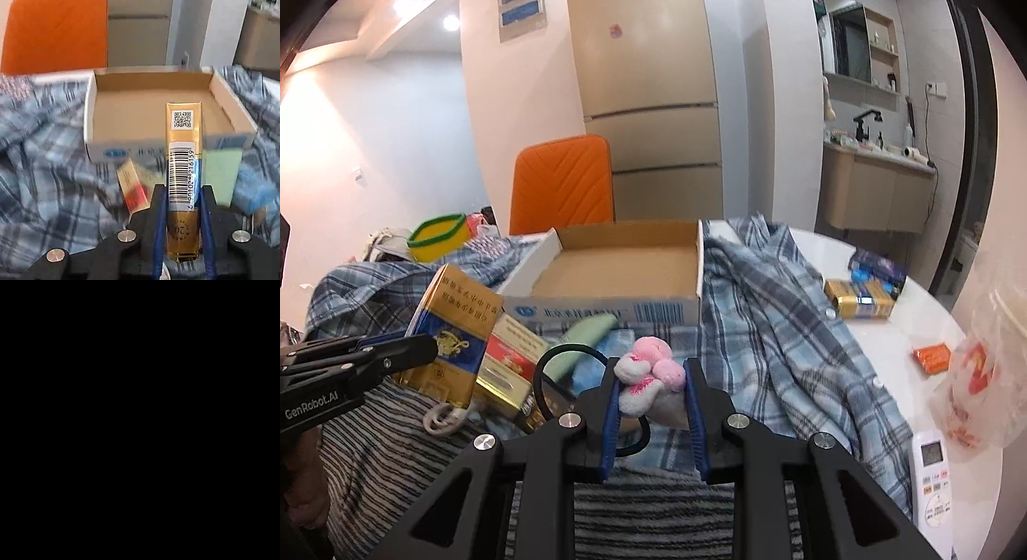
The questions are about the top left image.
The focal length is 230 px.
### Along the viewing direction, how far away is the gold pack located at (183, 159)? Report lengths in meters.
It's roughly 0.107 m from the lens.

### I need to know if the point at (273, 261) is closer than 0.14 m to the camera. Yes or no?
yes

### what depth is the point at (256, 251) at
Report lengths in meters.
Roughly 0.062 m.

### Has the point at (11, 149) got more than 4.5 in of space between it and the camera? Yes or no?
yes

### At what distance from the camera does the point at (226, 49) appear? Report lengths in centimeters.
Roughly 127.3 cm.

